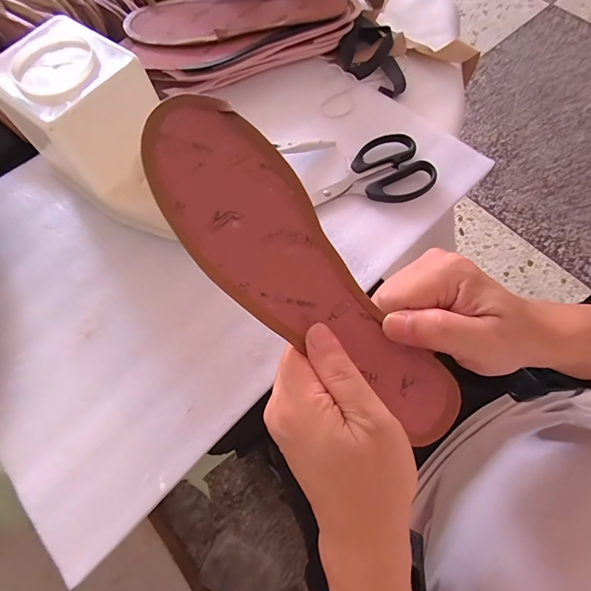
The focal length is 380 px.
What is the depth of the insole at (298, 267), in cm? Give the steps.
Endpoints: (158, 105), (422, 445)
Physical size ≈ 25.7 cm
Size in the image = √((422 − 158)² + (445 − 105)²) = 430 px
Distance = focal length × physical size ÷ size in the image = 380 × 25.7 ÷ 430 = 22.7 cm
